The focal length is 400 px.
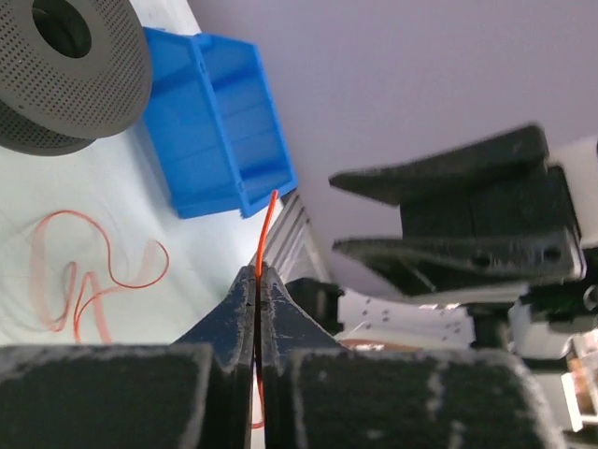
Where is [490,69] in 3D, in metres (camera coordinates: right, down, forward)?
(0.279, -0.228, 0.615)

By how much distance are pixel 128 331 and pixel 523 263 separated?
37.1 centimetres

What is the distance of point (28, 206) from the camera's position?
1.121 feet

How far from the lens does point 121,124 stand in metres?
0.369

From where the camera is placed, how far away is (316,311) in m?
0.516

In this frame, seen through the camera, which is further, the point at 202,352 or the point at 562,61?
the point at 562,61

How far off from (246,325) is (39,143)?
0.349 metres

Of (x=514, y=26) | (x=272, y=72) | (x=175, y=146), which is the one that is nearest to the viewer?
(x=175, y=146)

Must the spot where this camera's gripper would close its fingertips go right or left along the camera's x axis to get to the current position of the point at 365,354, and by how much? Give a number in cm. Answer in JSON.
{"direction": "right", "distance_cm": 2.1}

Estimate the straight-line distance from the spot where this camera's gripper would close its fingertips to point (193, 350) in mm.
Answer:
114

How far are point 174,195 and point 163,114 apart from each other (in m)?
0.102

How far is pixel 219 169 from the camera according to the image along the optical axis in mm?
460

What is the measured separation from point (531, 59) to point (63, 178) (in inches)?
24.80

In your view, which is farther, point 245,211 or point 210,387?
point 245,211

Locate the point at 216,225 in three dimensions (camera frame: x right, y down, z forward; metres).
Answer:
(-0.123, 0.002, 0.583)

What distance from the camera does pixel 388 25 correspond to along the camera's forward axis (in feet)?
2.020

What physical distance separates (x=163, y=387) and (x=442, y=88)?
2.281 ft

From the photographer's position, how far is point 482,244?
22.8 cm

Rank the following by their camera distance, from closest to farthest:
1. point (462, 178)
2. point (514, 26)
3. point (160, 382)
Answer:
point (160, 382) < point (462, 178) < point (514, 26)

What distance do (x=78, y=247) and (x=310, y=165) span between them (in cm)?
48.9

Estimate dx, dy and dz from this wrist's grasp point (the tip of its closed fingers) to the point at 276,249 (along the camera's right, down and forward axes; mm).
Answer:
(-28, 25, 569)

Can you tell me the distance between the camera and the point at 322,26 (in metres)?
0.638

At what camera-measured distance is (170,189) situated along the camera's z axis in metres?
0.504

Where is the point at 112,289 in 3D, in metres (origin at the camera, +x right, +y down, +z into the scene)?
(-0.197, 0.068, 0.407)

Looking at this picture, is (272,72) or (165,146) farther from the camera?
(272,72)

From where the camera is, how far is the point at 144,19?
0.516 m

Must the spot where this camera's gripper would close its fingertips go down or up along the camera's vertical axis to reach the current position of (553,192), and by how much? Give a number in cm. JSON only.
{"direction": "up", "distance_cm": 3.7}
